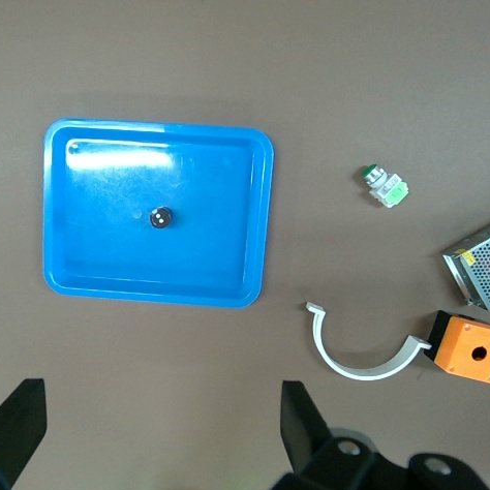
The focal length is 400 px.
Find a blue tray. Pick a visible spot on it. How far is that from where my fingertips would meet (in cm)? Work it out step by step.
Where the fingertips would meet: at (163, 404), depth ~ 16.4 cm
Blue tray: at (113, 171), depth ~ 60.9 cm
Forward = object depth - fingertip depth = 60.9 - 16.4 = 44.5 cm
Right of the fingertips ~ -10.4 cm
Down from the fingertips ~ -18.6 cm
Straight-line distance = sqrt(forward**2 + right**2 + down**2) = sqrt(44.5**2 + (-10.4)**2 + (-18.6)**2) = 49.3 cm
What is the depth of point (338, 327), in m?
0.635
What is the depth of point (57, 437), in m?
0.687
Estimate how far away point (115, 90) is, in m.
0.589
